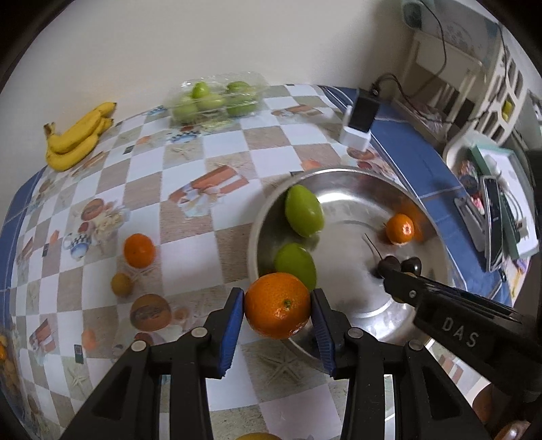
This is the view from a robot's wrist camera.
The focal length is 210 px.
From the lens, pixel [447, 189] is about 29.3 centimetres away.
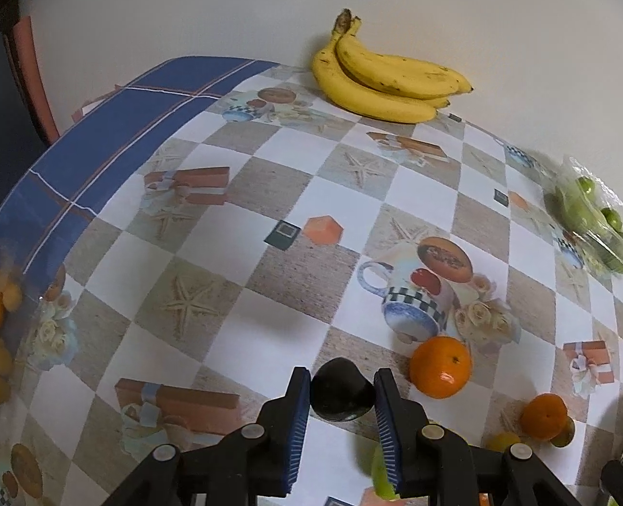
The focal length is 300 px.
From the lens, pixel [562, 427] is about 12.7 centimetres away.
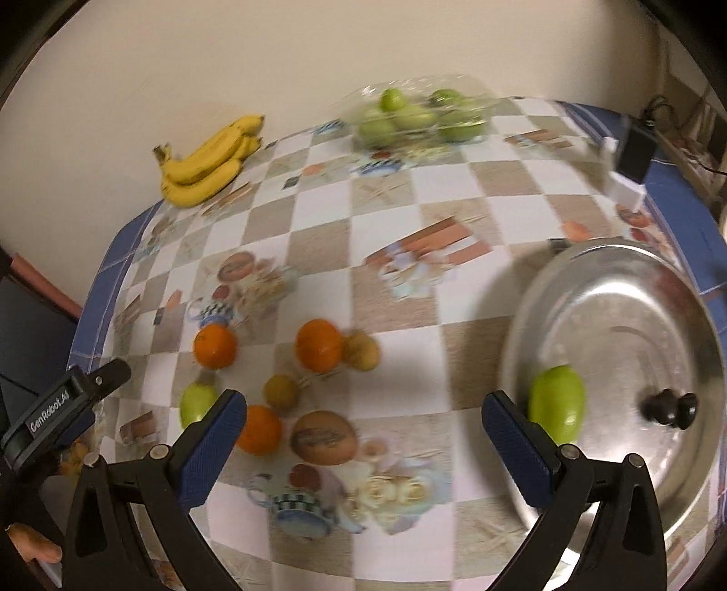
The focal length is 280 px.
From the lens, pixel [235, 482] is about 17.8 centimetres away.
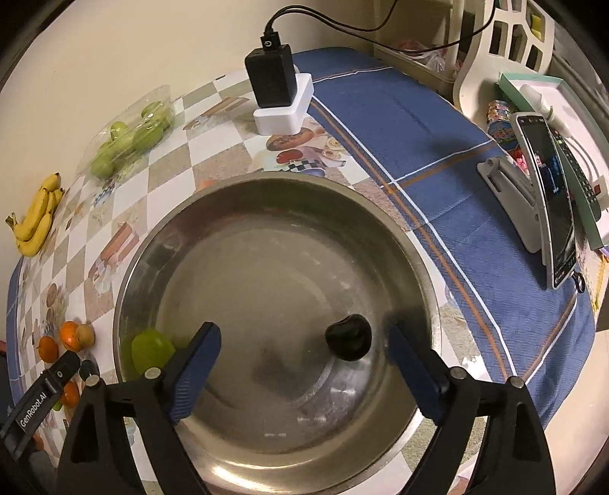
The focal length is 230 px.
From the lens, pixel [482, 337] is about 13.2 centimetres away.
